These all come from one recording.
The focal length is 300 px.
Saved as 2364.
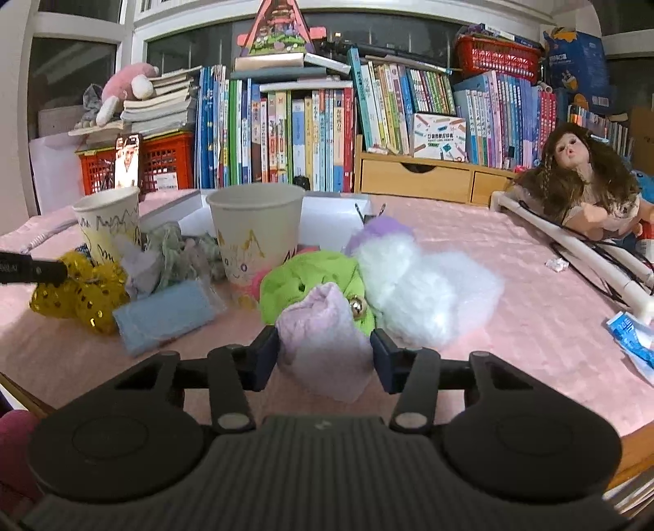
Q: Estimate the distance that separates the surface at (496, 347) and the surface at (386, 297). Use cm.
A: 10.0
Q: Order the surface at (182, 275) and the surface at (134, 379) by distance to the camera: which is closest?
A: surface at (134, 379)
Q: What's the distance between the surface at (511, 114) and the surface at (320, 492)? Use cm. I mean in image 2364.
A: 75.8
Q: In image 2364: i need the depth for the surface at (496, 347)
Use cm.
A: 19.5
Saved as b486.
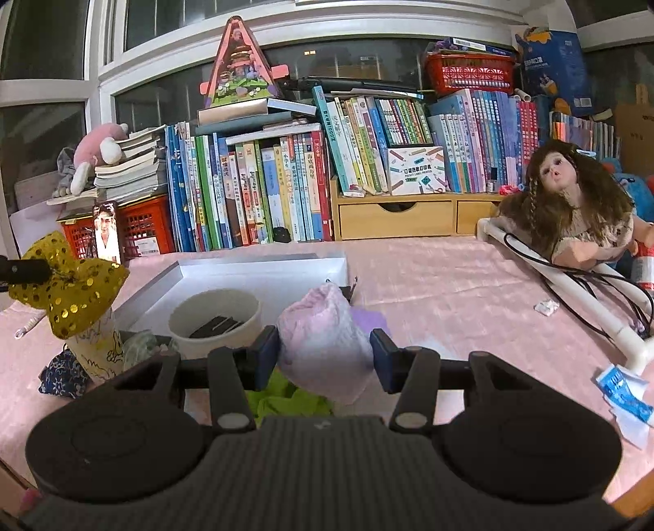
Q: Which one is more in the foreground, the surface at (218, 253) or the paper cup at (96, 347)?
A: paper cup at (96, 347)
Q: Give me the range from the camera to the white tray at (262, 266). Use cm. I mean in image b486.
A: 48.1
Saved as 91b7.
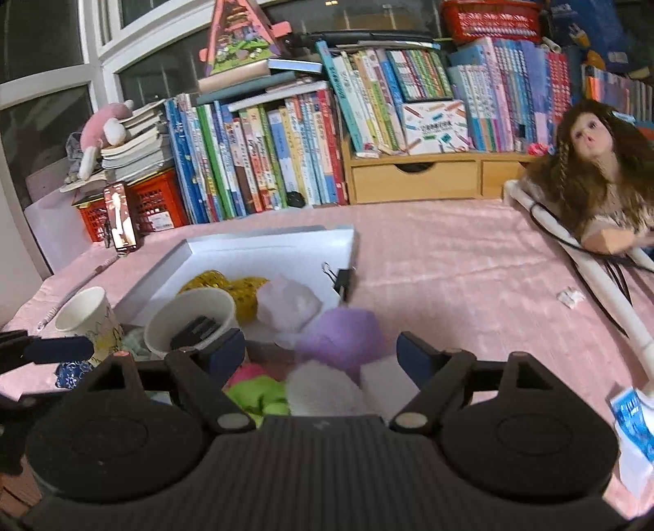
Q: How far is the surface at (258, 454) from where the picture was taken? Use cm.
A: 4.6
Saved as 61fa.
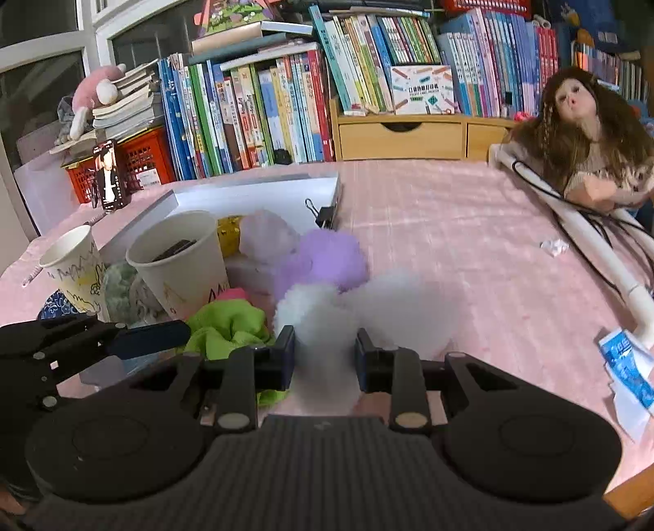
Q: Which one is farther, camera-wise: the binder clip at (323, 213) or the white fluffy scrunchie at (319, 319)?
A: binder clip
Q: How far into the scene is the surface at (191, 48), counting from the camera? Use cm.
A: 48.9
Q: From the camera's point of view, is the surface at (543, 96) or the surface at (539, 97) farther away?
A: surface at (539, 97)
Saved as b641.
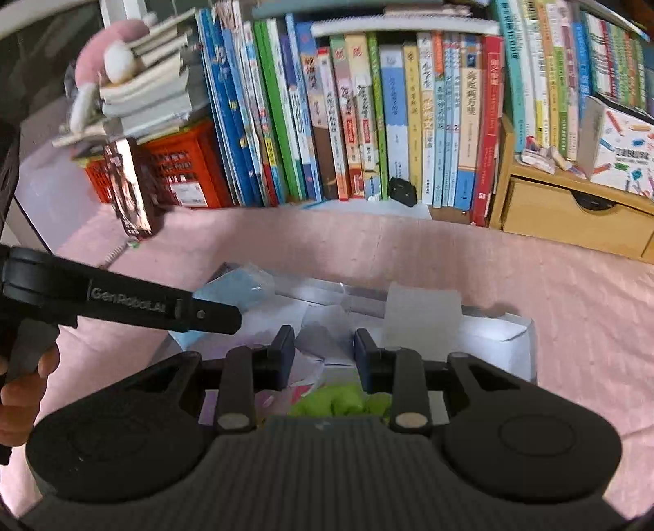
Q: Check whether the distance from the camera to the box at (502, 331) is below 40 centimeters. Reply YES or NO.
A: YES
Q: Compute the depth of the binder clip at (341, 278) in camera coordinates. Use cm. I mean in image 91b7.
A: 31.6
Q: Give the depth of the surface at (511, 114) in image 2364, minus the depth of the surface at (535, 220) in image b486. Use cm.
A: 15.5
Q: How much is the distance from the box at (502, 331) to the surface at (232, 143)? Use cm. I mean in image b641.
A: 38.3
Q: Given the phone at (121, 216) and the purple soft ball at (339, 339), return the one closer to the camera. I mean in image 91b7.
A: purple soft ball
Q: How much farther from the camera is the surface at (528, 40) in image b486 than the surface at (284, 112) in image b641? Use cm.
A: 8.9
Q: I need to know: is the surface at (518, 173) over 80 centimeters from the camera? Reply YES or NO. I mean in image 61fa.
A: NO
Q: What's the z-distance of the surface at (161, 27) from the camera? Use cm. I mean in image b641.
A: 28.2
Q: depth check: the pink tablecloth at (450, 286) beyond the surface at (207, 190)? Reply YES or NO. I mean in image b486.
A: NO
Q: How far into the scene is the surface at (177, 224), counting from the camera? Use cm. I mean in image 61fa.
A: 23.3
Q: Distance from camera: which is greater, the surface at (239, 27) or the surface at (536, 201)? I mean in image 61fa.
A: surface at (239, 27)
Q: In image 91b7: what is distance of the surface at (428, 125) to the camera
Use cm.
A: 48.3
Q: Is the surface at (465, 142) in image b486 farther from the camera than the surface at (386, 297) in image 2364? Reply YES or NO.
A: YES
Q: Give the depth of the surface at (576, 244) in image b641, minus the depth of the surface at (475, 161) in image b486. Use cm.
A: -27.8
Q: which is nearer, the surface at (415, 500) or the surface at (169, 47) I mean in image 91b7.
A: surface at (415, 500)
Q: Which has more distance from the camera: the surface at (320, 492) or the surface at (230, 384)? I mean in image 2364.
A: surface at (230, 384)
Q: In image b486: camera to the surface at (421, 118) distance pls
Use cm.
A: 58.5
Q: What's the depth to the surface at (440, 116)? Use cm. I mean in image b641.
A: 30.5
